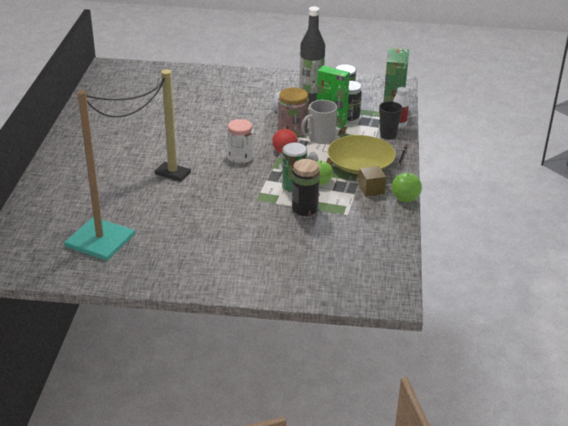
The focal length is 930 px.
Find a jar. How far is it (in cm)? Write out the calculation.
Position in the image: (240, 141)
Opposite edges: (240, 119), (240, 163)
Size in pixels = 163 − 119 = 44 px
Real size ≈ 12.2 cm
Depth = focal length × real size ÷ size in pixels = 930 × 12.2 ÷ 44 = 257.9 cm
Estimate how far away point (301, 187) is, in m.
2.357
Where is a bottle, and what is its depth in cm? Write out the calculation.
Position in the image: (312, 55)
Opposite edges: (300, 55), (324, 55)
Size in pixels = 324 − 300 = 24 px
Real size ≈ 7.3 cm
Depth = focal length × real size ÷ size in pixels = 930 × 7.3 ÷ 24 = 282.9 cm
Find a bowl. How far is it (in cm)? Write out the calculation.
Position in the image: (361, 153)
Opposite edges: (331, 159), (392, 147)
Size in pixels = √((392 − 331)² + (159 − 147)²) = 62 px
Real size ≈ 17.8 cm
Depth = focal length × real size ÷ size in pixels = 930 × 17.8 ÷ 62 = 267.0 cm
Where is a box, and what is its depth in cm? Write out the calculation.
Position in the image: (395, 72)
Opposite edges: (394, 97), (398, 49)
Size in pixels = √((398 − 394)² + (97 − 49)²) = 48 px
Real size ≈ 14.6 cm
Depth = focal length × real size ÷ size in pixels = 930 × 14.6 ÷ 48 = 282.9 cm
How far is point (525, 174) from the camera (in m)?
3.888
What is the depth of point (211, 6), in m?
5.228
